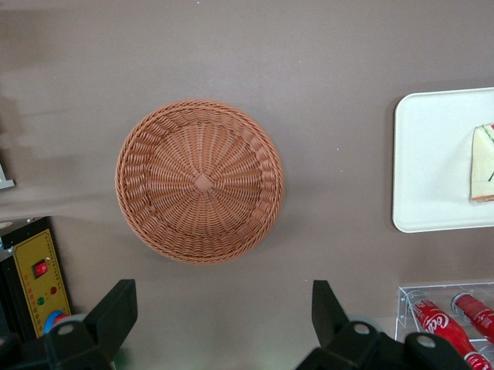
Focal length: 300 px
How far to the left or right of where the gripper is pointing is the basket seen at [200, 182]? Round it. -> Maybe 3 in to the left.
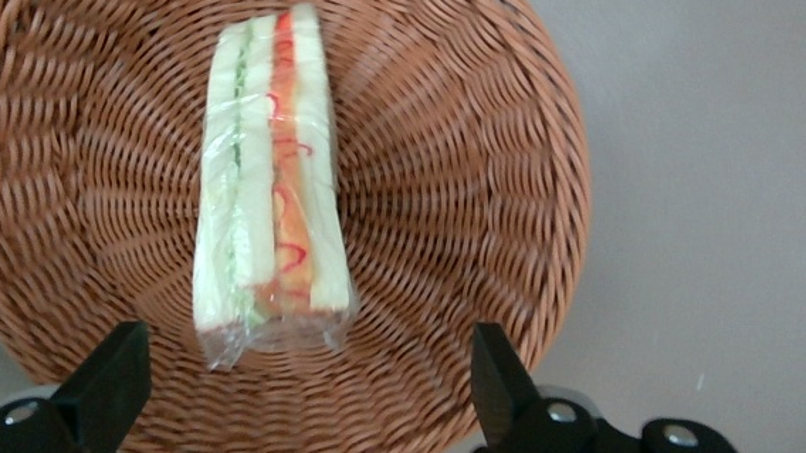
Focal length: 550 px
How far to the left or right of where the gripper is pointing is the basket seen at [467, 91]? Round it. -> Maybe 3 in to the right.
